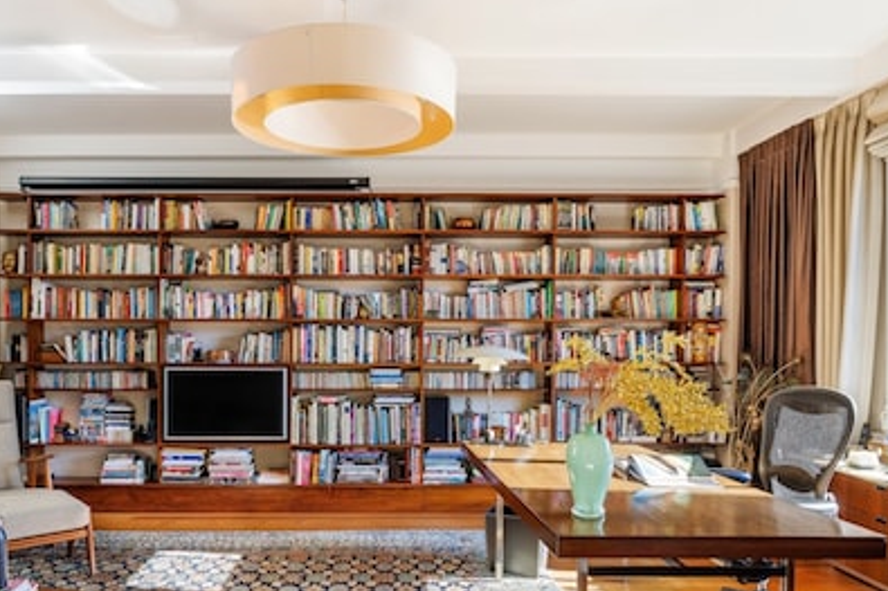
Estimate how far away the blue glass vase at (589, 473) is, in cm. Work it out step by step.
Edge pixels: (589, 425), (589, 521)
Physical size ≈ 29.5 cm
Size in the image = 521 − 425 = 96 px
Focal length ≈ 650 px
Distance from the camera = focal length × physical size ÷ size in the image = 650 × 29.5 ÷ 96 = 199.7 cm
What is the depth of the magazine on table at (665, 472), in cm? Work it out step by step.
Edge pixels: (628, 474), (713, 474)
Physical size ≈ 35.2 cm
Size in the image = 713 − 628 = 85 px
Distance from the camera = focal length × physical size ÷ size in the image = 650 × 35.2 ÷ 85 = 269.2 cm
